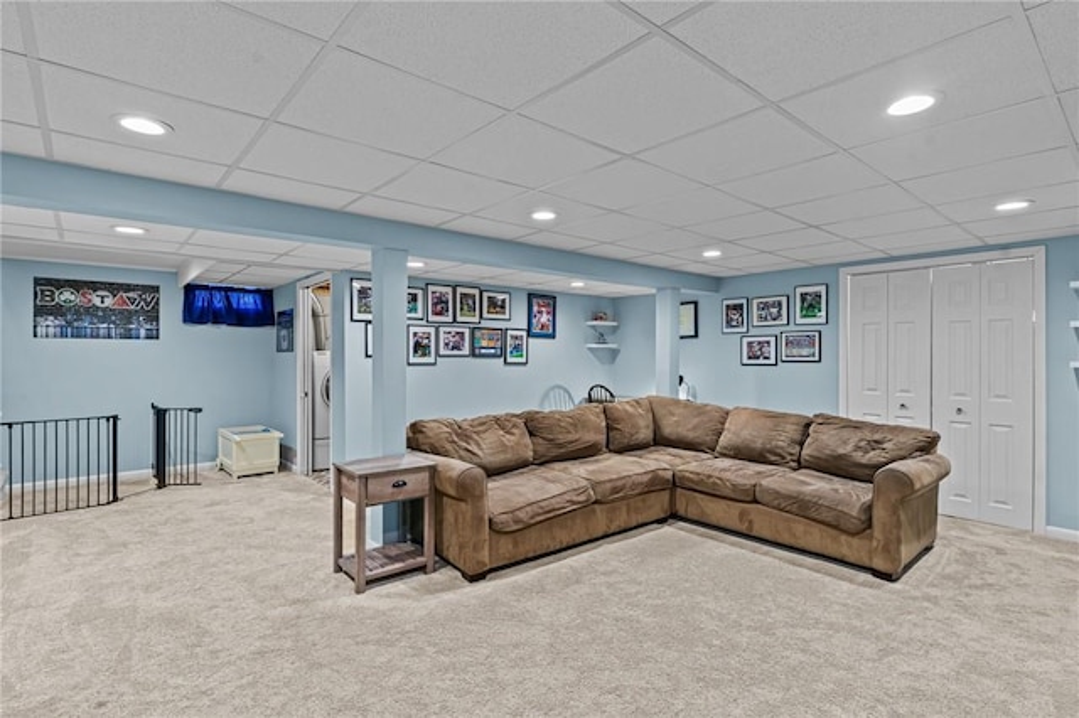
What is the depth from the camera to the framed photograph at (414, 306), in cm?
619.9
